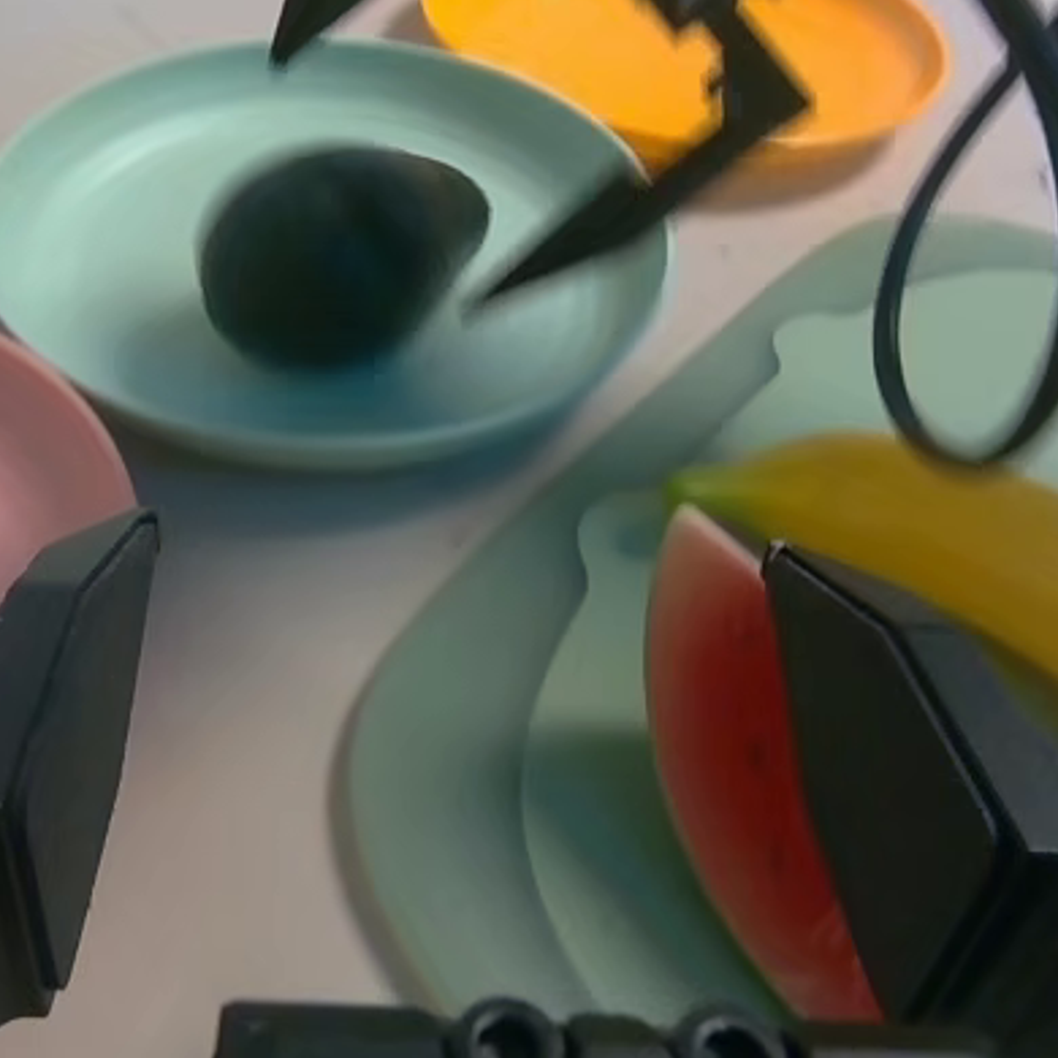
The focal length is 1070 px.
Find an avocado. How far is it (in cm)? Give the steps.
Location: (326, 253)
Opposite edges: (236, 346), (424, 158)
Apparent span = √((424 - 236)² + (346 - 158)²) = 266 px
Real span ≈ 6.4 cm
Depth = focal length · real span / apparent span = 1070 · 6.4 / 266 = 25.7 cm
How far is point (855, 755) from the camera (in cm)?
10.2
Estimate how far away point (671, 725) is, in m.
0.166
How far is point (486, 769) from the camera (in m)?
0.199
